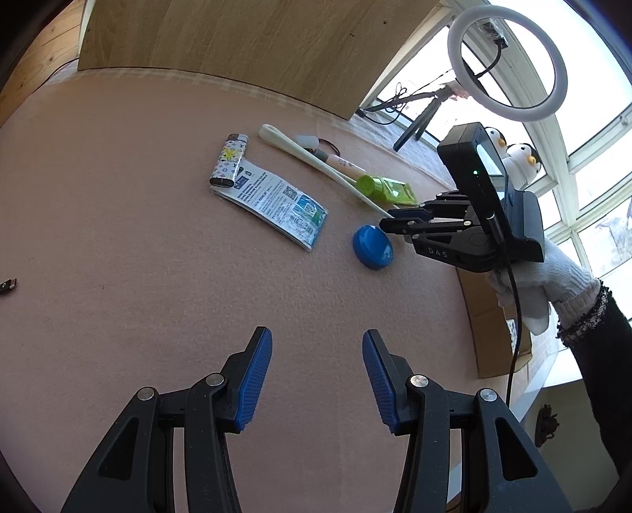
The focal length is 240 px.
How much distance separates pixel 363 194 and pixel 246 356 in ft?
0.77

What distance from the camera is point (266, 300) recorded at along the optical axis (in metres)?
0.18

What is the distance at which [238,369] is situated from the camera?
0.278ft

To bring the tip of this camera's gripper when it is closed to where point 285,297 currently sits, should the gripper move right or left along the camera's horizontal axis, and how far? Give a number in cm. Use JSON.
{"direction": "left", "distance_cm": 2.5}

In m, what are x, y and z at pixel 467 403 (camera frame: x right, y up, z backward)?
(0.052, -0.046, -0.064)

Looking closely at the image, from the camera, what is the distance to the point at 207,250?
0.579 feet

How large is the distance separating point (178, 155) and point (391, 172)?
1.060 ft

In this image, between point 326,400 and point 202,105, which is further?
point 202,105

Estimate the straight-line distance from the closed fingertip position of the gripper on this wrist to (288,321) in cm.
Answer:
6.1

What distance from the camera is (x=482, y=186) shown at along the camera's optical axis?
0.444ft

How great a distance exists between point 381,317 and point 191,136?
279mm

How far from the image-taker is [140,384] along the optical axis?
0.377 feet

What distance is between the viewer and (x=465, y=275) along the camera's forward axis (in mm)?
339

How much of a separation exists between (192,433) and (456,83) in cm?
59.1

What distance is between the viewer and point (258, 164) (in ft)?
0.78

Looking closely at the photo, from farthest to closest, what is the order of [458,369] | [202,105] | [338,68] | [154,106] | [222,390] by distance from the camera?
[338,68] → [458,369] → [202,105] → [154,106] → [222,390]

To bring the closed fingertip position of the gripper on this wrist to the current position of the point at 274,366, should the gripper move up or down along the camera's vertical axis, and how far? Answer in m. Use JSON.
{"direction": "down", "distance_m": 0.036}

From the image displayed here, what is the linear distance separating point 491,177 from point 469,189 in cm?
2.0

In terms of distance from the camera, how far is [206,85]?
0.838ft

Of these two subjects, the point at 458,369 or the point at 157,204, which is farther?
the point at 458,369

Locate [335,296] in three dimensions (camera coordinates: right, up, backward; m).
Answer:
(0.016, -0.024, -0.219)

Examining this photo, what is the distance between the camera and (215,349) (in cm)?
15.2

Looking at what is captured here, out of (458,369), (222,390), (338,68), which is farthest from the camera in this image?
(338,68)

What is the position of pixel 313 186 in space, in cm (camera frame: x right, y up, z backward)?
(-0.5, 9.4, -26.2)

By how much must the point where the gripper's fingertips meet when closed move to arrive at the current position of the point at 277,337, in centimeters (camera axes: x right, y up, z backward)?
(-3.0, -1.7, -4.7)

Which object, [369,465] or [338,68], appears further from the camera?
[338,68]

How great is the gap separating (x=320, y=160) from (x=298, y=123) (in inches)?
3.71
